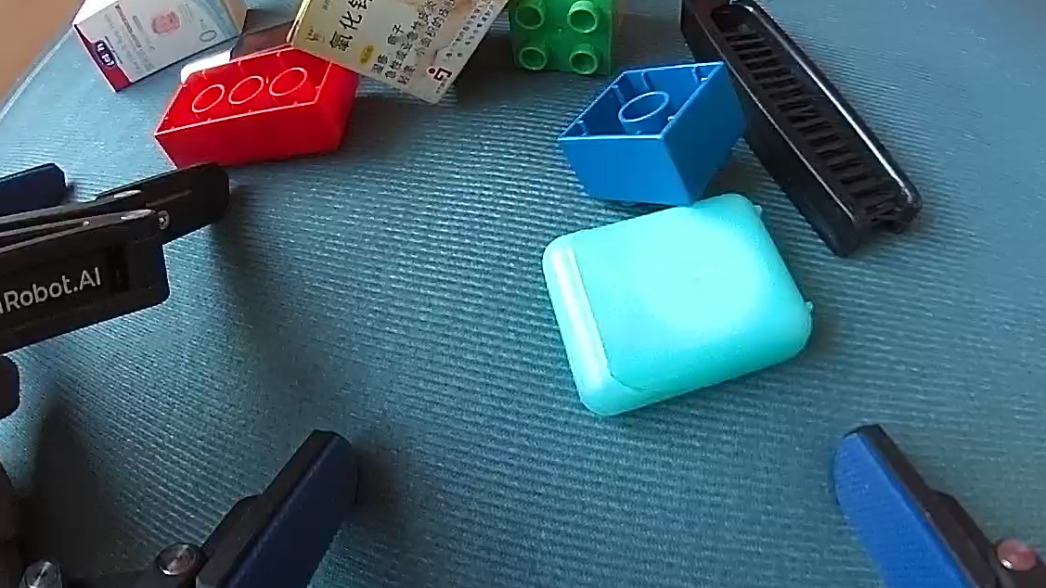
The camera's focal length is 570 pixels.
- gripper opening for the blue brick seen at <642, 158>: 1.7 inches.
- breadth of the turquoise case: 1.9 inches.
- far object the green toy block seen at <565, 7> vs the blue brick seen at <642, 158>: The green toy block.
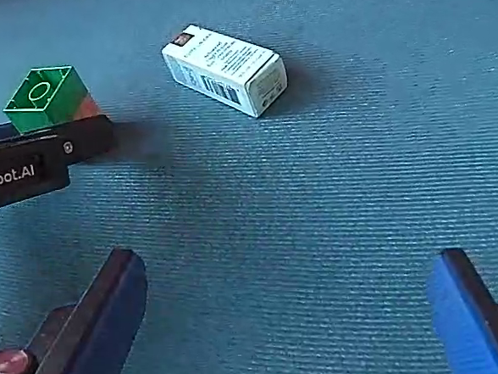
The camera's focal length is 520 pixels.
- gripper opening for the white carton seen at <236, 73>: 1.2 inches.
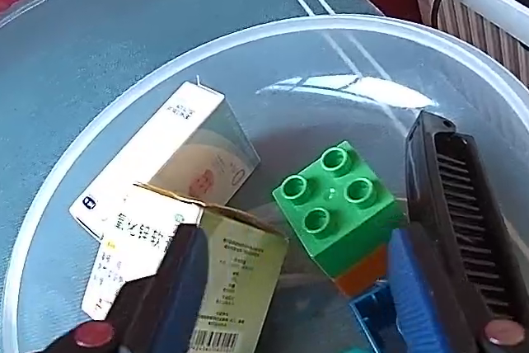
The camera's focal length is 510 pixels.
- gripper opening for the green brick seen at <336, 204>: 1.2 inches.
